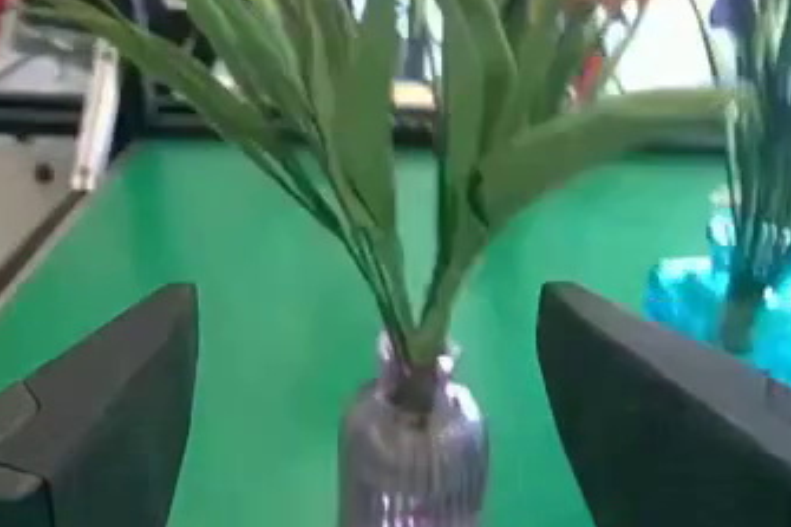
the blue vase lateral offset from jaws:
right: 19.6 cm
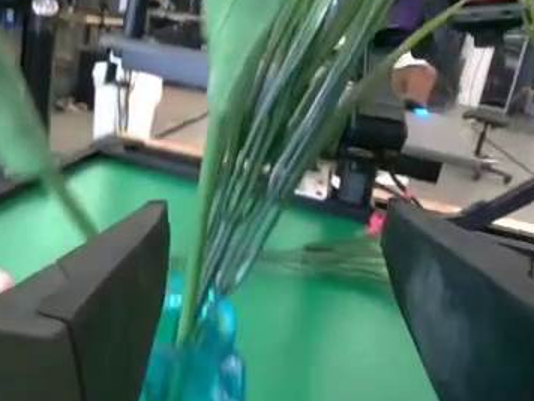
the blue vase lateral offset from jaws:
left: 1.8 cm
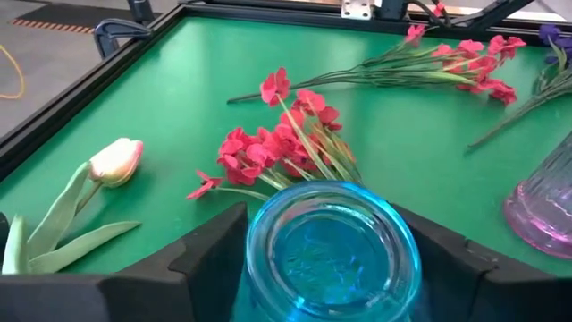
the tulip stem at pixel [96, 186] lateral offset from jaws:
left: 16.4 cm
